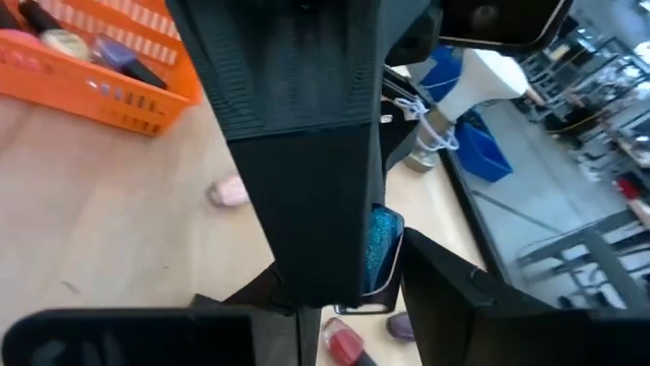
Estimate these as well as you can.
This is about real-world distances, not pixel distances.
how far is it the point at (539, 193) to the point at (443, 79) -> 186 cm
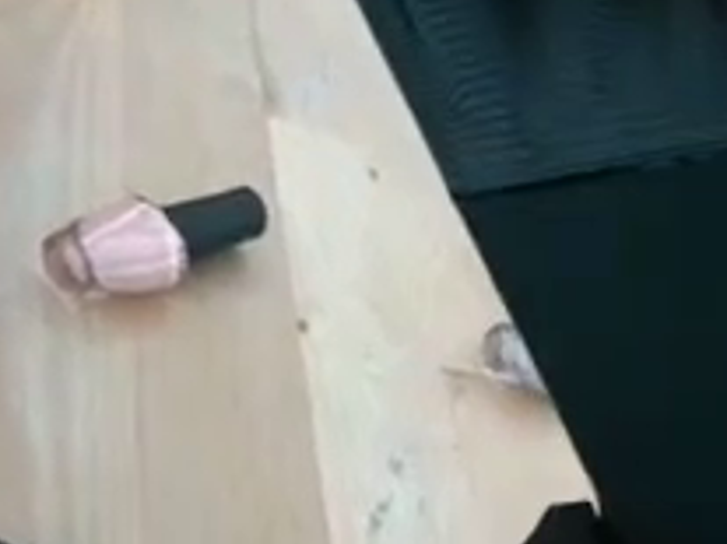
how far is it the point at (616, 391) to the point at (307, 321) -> 25 cm
